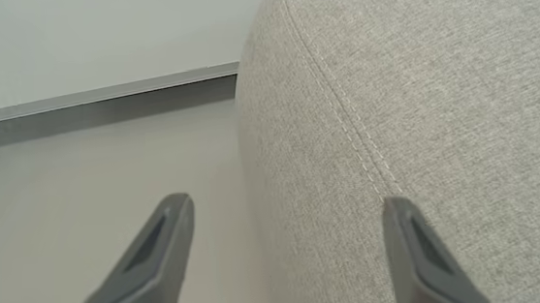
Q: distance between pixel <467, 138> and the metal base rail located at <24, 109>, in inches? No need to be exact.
Around 25 inches

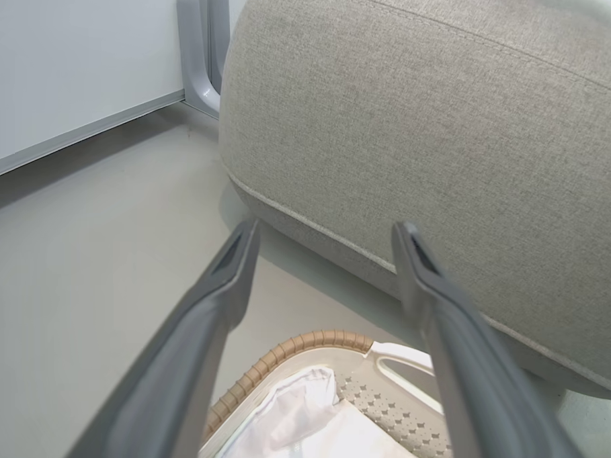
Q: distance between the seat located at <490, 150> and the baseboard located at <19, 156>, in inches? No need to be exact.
Around 21 inches

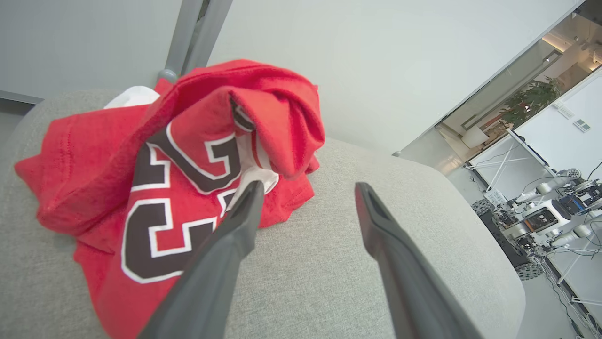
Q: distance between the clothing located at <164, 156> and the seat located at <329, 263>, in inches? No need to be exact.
Around 8 inches

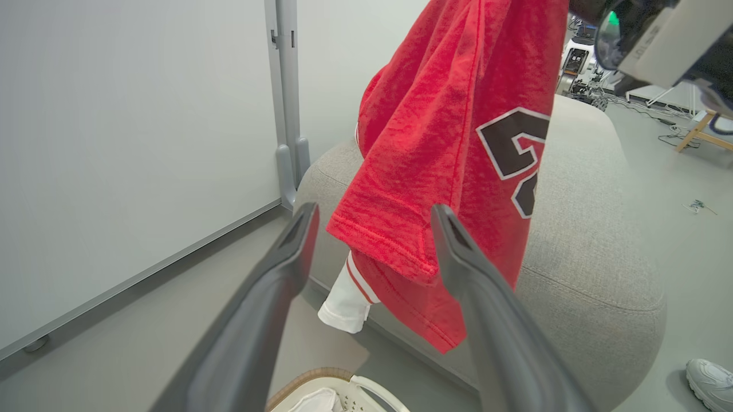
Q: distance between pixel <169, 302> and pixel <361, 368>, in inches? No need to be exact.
Around 17 inches

